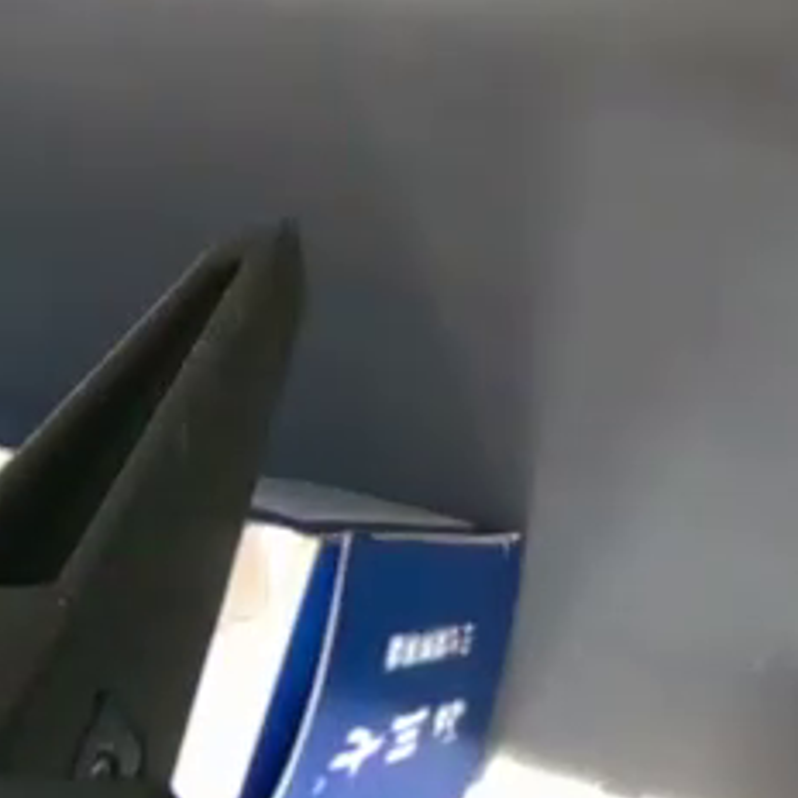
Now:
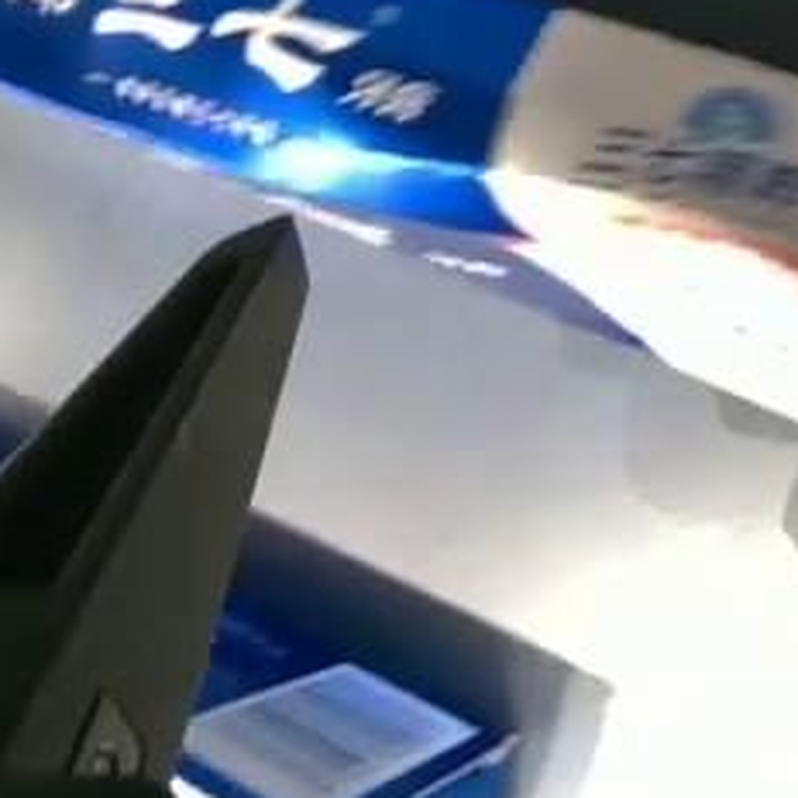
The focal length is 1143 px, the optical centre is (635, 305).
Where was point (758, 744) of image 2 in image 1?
out of view
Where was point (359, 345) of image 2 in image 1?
out of view
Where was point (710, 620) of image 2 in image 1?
out of view
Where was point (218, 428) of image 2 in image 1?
on the gripper
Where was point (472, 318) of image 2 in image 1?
out of view
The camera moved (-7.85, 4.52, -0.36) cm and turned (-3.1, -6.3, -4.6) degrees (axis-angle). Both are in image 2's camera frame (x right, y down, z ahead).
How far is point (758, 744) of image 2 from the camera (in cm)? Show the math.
Match in image 1: out of view, so can't triangulate
Depth ≈ 19.3 cm
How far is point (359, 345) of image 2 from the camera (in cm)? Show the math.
Match in image 1: out of view, so can't triangulate
Depth ≈ 23.7 cm
